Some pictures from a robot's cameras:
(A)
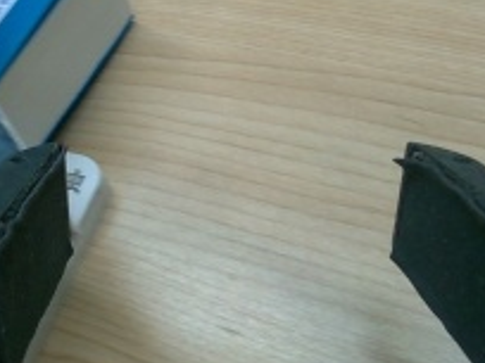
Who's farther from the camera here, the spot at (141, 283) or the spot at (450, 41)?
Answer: spot at (450, 41)
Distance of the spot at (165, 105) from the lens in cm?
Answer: 18.0
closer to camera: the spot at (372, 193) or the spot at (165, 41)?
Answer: spot at (372, 193)
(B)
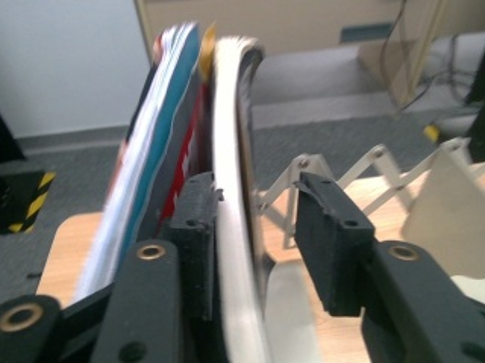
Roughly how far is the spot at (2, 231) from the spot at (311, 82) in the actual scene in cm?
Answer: 167.9
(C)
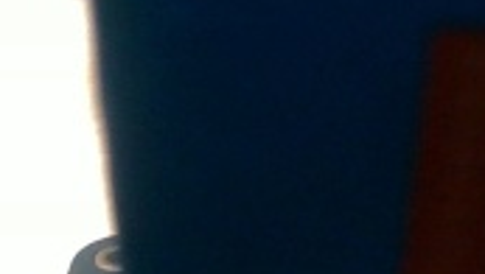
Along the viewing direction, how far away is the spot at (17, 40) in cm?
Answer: 35.7
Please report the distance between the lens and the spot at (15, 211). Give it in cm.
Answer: 32.7
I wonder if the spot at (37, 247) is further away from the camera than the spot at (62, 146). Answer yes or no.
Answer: No
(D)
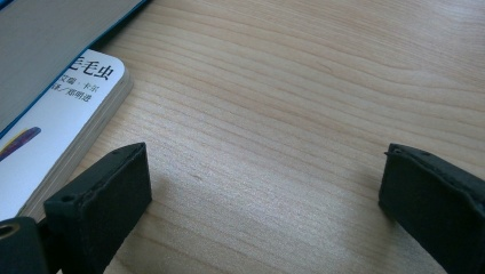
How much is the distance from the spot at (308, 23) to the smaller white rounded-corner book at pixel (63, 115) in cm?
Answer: 13.2
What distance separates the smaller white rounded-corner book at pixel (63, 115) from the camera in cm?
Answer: 10.2
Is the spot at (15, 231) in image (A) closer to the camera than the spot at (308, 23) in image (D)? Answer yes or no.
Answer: Yes
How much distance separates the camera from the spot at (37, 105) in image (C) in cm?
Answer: 38.8
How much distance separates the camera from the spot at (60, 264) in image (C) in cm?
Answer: 31.2
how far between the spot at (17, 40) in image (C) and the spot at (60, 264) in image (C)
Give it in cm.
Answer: 13.4
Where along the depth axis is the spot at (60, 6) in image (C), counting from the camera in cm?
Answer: 32.3
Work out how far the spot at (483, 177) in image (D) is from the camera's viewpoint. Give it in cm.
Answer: 10.1
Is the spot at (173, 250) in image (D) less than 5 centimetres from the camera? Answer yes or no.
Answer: No
